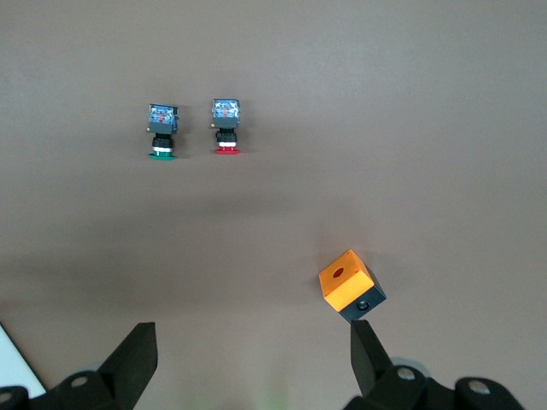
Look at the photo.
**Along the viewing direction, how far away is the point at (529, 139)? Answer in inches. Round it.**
20 in

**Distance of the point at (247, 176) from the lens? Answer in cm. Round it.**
52 cm

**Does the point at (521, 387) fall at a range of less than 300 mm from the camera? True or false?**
false

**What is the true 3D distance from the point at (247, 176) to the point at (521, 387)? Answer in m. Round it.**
0.67 m

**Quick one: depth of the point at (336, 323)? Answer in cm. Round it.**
60 cm

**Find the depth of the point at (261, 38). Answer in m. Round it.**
0.46 m

